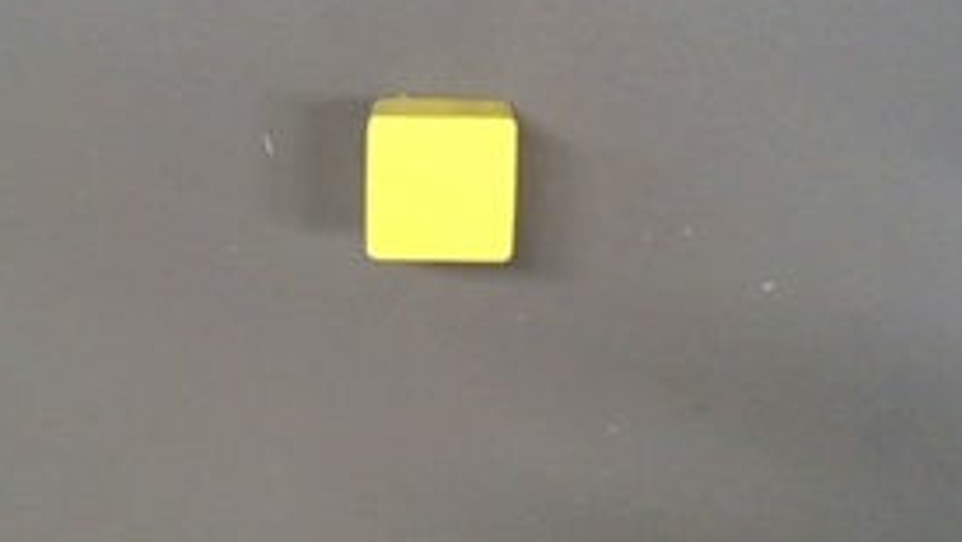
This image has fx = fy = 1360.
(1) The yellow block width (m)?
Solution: 0.050m
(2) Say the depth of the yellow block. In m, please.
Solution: 0.458m
